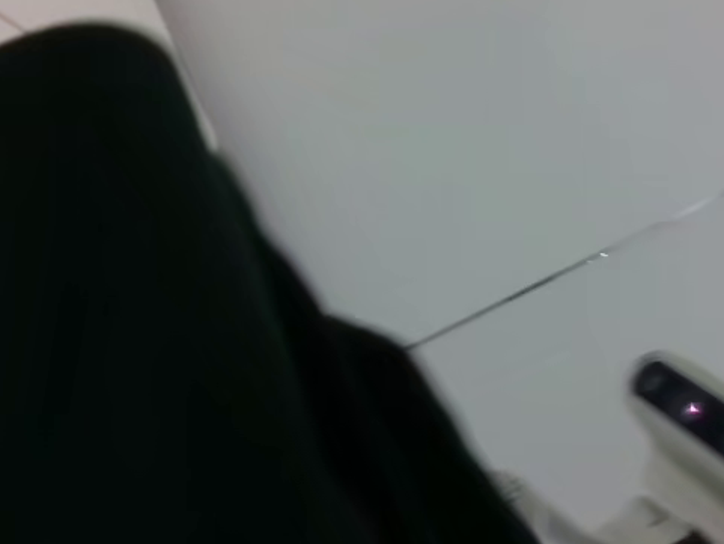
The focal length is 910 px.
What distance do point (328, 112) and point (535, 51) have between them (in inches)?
6.54

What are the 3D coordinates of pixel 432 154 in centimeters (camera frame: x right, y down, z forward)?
(5.5, -9.2, 71.7)

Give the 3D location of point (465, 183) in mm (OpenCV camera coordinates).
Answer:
(80, -69, 711)

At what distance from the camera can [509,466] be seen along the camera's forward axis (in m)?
0.69

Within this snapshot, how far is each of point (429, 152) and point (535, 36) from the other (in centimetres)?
11.7

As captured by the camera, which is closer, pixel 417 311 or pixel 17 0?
pixel 17 0

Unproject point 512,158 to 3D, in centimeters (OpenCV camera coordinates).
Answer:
(11.5, -8.6, 70.4)

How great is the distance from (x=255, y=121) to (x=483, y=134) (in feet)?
0.61

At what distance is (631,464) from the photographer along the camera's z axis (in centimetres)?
67.3

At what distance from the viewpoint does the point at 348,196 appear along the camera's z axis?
0.73 metres

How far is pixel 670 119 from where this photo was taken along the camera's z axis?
681 millimetres

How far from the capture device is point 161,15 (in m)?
0.78

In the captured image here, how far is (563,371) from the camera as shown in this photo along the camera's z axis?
0.69 metres

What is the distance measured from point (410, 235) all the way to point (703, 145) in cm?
22.5

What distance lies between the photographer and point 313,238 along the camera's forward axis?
0.73m

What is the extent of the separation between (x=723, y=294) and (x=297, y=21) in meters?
0.39

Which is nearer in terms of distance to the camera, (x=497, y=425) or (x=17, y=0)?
(x=17, y=0)

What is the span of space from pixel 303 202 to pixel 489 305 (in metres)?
0.17

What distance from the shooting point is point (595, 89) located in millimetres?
694

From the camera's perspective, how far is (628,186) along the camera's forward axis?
68.5cm
